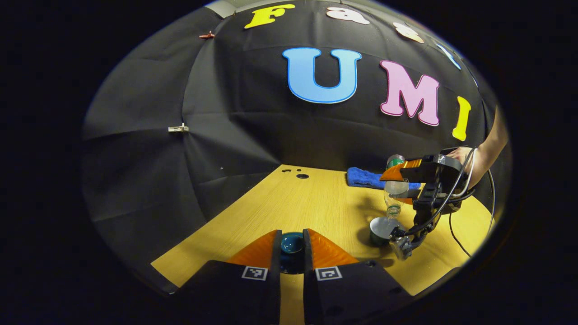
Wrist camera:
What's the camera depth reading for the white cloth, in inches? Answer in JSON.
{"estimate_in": null}
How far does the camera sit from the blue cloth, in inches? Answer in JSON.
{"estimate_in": 21.5}
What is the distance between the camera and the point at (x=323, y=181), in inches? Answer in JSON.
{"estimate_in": 22.2}
